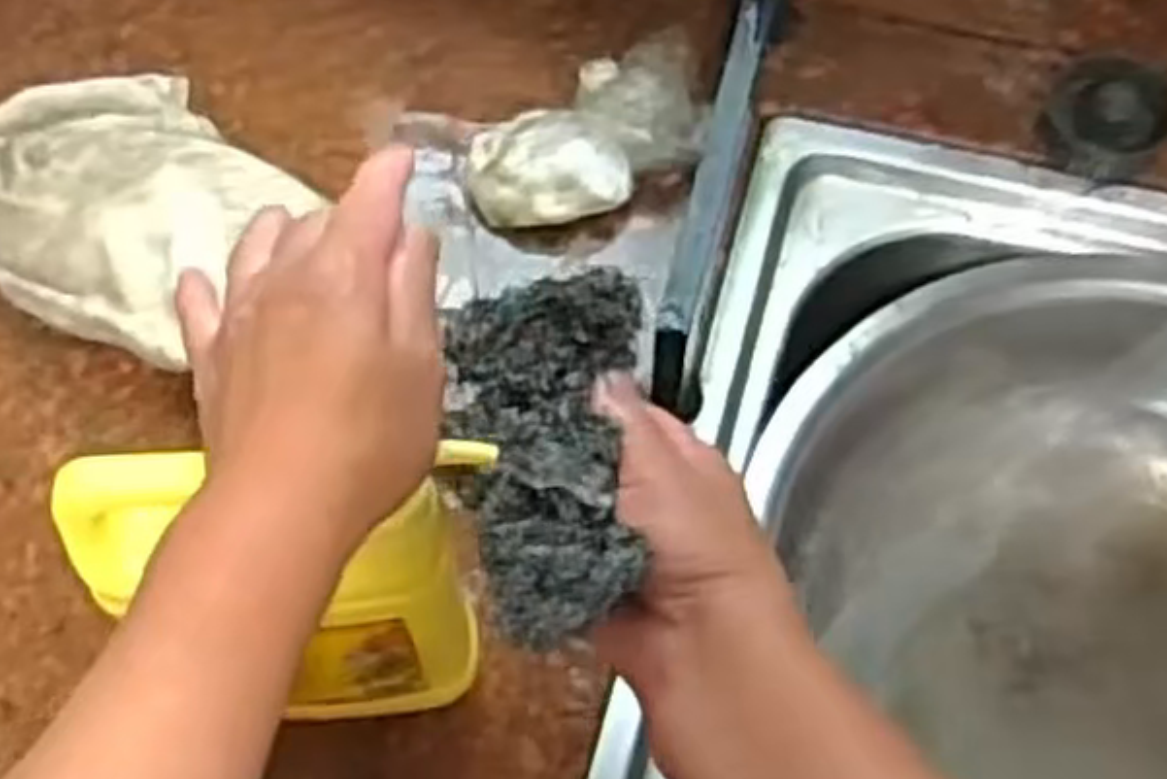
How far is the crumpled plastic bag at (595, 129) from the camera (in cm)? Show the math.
Endpoints: (473, 207), (694, 66)
Physical span ~ 13.4 cm
Span in pixels = sqrt((694 - 473)**2 + (207 - 66)**2) = 262 px
Focal length ~ 1390 px
Distance from the camera = focal length * physical span / span in pixels = 1390 * 13.4 / 262 = 71.1 cm
